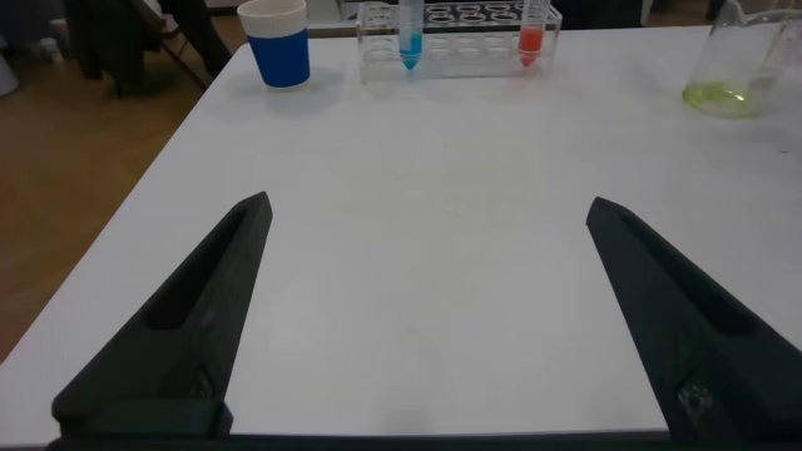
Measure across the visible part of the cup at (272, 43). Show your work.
Real span ≈ 6.3 cm
Edges: (251, 45), (307, 42)
Span in pixels = √((307 − 251)² + (45 − 42)²) = 56 px
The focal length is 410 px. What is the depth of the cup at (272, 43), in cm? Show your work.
Distance = focal length × real span / span in pixels = 410 × 6.3 / 56 = 46.1 cm
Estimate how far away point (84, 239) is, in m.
1.367
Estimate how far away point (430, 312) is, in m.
0.263
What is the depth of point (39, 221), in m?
1.440
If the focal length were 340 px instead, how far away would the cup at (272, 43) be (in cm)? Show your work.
Distance = focal length × real span / span in pixels = 340 × 6.3 / 56 = 38.2 cm
